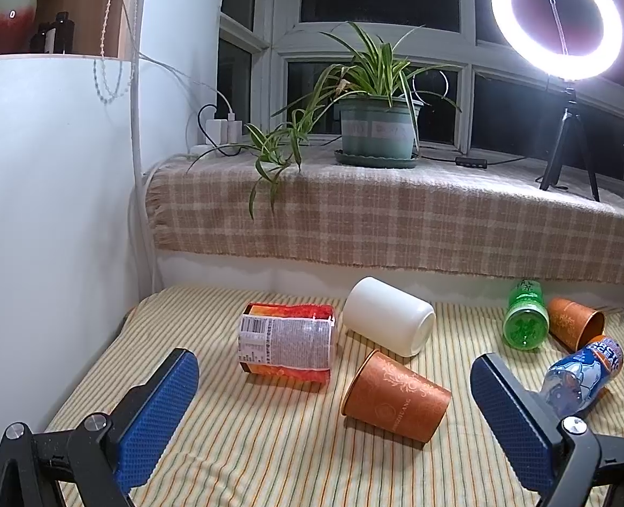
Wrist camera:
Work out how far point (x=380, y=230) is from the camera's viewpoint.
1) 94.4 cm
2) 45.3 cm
2
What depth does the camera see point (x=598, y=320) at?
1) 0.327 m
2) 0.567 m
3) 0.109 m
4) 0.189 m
1
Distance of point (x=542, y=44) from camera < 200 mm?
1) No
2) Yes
1
